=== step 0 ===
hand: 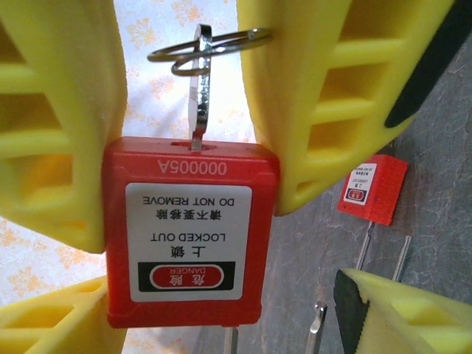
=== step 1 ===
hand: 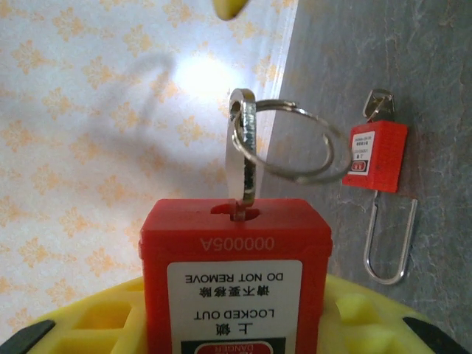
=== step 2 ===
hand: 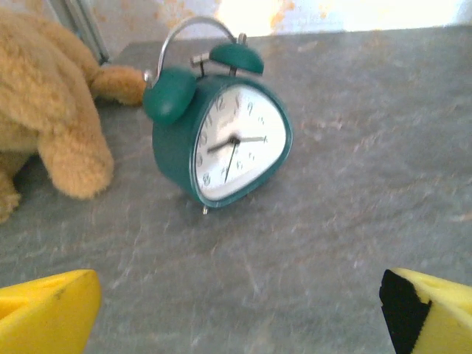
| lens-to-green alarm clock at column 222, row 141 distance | 7.3 inches |
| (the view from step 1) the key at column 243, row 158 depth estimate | 2.5 inches |
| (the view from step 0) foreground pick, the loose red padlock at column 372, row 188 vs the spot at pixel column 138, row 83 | the loose red padlock at column 372, row 188 |
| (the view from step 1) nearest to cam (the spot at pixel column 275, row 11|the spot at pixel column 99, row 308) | the spot at pixel column 99, row 308 |
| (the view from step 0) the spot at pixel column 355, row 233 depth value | 8.9 inches |
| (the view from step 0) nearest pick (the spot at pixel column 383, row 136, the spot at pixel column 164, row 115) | the spot at pixel column 383, row 136 |
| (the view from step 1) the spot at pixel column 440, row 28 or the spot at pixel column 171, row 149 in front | the spot at pixel column 440, row 28 |
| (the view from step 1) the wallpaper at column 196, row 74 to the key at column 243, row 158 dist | 20.9 inches |
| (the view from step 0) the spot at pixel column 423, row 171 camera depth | 7.2 inches |
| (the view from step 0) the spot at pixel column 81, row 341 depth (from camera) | 2.5 inches |
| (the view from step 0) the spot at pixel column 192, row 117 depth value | 2.6 inches |
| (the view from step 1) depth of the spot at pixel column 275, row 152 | 20.1 inches |
